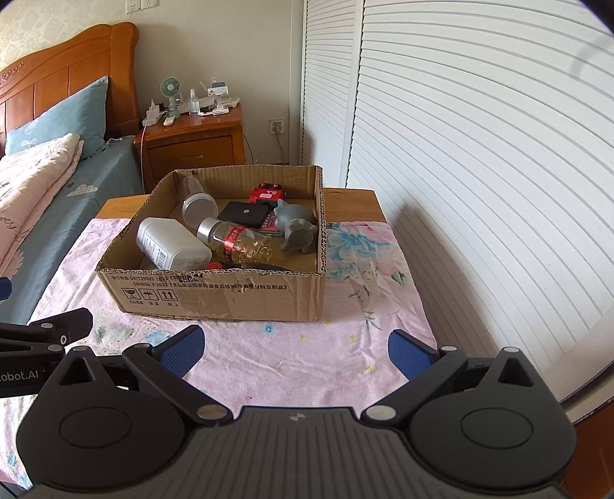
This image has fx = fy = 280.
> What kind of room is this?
A bedroom.
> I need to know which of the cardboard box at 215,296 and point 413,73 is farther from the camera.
point 413,73
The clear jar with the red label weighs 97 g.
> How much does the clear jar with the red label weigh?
It weighs 97 g.
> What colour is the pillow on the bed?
The pillow is blue.
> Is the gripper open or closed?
The gripper is open.
